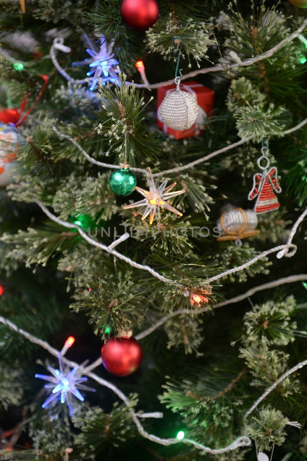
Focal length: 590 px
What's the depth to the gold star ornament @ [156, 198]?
I'd say 63.1 centimetres.
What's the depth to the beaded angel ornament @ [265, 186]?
I'd say 66.6 centimetres.
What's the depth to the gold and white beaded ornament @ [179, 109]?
I'd say 60.3 centimetres.
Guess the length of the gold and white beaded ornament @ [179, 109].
around 5.6 centimetres
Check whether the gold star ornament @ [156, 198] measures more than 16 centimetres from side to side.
no
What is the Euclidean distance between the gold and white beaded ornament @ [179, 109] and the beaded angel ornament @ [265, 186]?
About 14.1 centimetres apart.
